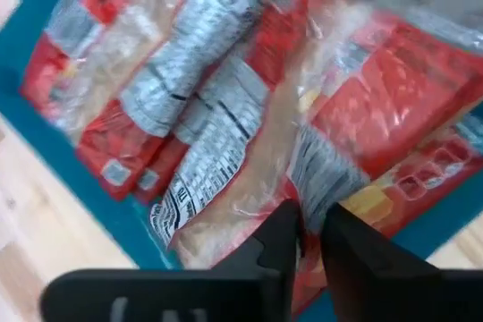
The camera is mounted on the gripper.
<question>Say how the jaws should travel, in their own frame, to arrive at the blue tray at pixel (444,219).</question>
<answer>right 0.087m; down 0.035m; forward 0.051m</answer>
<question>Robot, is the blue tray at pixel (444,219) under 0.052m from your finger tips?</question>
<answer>no</answer>
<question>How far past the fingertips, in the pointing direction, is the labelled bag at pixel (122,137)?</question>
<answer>0.081m</answer>
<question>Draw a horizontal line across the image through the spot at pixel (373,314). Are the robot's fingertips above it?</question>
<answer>yes</answer>
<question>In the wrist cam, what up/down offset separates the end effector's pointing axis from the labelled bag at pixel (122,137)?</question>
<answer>up 0.006m</answer>
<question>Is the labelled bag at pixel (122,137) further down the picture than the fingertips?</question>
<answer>no</answer>
